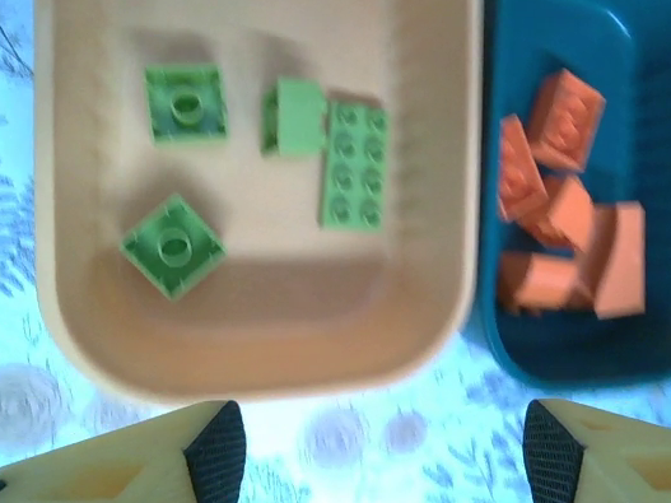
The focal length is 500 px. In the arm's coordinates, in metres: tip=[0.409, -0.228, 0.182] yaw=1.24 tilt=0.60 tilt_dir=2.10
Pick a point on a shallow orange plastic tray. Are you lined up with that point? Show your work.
Shallow orange plastic tray: at (256, 375)
Going straight down, the gripper lands at: (247, 312)
Gap right in the image ≈ -0.003 m
Gap up in the image ≈ -0.019 m
Image right, in the arm's axes = (cos(yaw), sin(yaw)) = (cos(1.24), sin(1.24)) = (0.325, 0.946)
Image up, in the arm's axes = (-sin(yaw), cos(yaw)) = (-0.946, 0.325)
Move = gap right × image right + gap up × image up = -0.003 × (0.325, 0.946) + (-0.019) × (-0.946, 0.325) = (0.017, -0.009) m
Goal = tip + move = (0.409, -0.228) + (0.017, -0.009) = (0.426, -0.237) m
Length of the move = √(0.017² + (-0.009)²) = 0.019 m
Lined up (within 0.02 m)? 0.019 < 0.02, so yes
